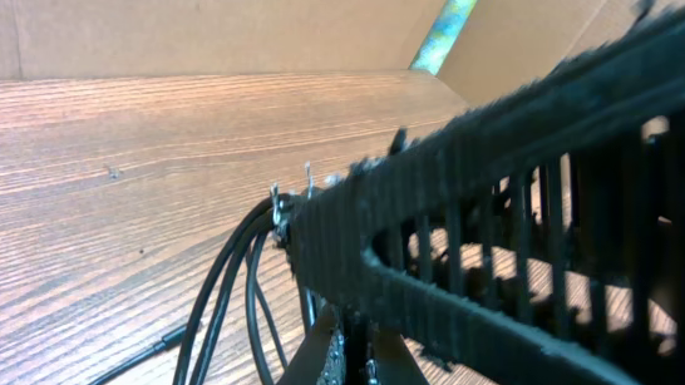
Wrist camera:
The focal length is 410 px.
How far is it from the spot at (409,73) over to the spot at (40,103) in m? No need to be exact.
0.65 m
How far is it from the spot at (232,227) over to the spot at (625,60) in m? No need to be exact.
0.39 m
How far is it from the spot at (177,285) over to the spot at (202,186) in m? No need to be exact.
0.12 m
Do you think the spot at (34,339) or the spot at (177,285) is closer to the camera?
the spot at (34,339)
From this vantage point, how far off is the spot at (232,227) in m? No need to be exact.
0.40 m
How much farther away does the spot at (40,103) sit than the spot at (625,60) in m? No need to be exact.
0.38 m
